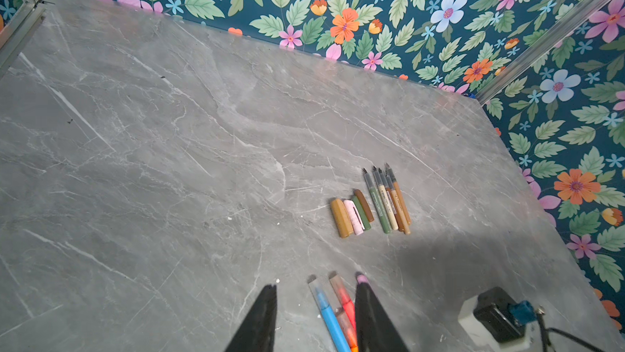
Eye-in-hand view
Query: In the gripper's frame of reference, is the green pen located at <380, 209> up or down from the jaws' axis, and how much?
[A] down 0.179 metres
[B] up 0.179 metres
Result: A
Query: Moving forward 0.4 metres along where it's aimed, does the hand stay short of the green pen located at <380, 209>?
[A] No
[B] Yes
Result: A
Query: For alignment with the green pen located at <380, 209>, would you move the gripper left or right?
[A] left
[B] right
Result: B
